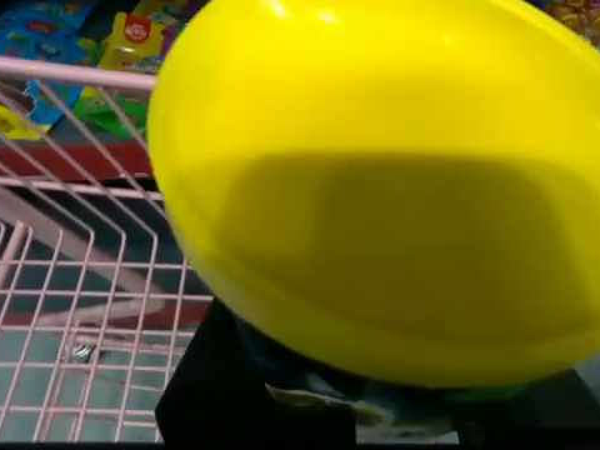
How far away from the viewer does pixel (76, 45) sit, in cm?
Close to 48.3 cm.
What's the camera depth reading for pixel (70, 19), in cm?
Maybe 50.4 cm.
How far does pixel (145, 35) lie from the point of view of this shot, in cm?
It's about 48.0 cm away.
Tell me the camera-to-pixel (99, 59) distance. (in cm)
The depth is 47.8 cm.
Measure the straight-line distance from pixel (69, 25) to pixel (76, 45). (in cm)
Around 3.6 cm, point to point.
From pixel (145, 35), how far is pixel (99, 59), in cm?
Straight line: 5.9 cm.
